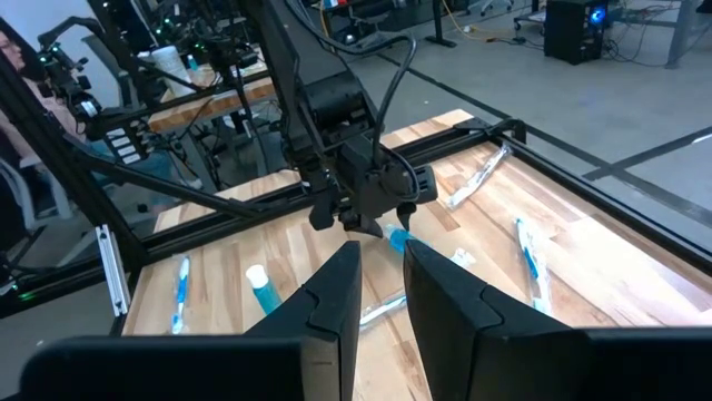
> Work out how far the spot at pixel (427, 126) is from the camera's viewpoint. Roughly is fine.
86 centimetres
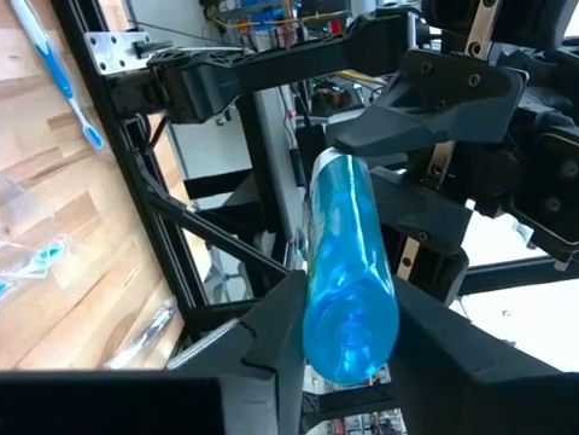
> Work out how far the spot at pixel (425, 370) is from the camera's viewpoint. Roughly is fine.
7 centimetres
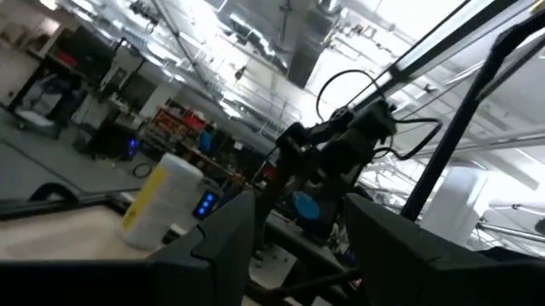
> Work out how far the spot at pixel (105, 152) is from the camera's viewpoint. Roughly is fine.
352 centimetres
